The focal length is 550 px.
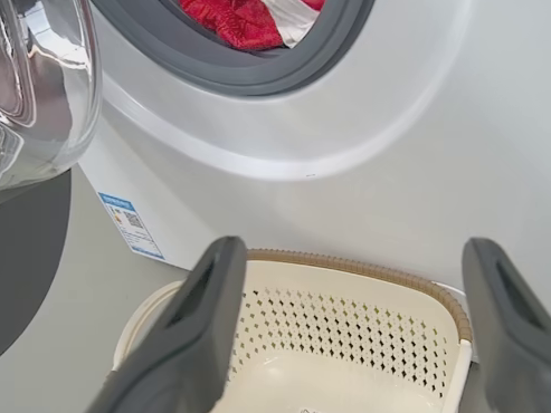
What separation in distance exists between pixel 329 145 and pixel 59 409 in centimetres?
44.2

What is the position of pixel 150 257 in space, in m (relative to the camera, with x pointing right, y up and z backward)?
(-0.173, -0.070, -0.795)

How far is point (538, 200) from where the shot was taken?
0.359 metres

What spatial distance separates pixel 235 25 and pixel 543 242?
33.6 cm

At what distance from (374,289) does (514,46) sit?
278 mm

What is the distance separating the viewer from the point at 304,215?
524 mm

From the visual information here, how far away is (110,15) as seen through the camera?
513mm

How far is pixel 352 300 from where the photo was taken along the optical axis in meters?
0.537

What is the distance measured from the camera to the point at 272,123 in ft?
1.601

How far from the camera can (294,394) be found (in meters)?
0.574

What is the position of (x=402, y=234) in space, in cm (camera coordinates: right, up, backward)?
(10.9, -2.5, -46.5)

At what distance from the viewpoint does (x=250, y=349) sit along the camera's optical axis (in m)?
0.614

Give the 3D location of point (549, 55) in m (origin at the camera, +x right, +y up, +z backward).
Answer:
(0.154, 0.085, -0.289)

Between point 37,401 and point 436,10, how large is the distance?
614mm

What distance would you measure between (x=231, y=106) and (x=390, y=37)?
184 millimetres

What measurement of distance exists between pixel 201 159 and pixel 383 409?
0.299 m

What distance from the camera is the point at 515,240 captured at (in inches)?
15.52

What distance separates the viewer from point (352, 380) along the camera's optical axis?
563 millimetres
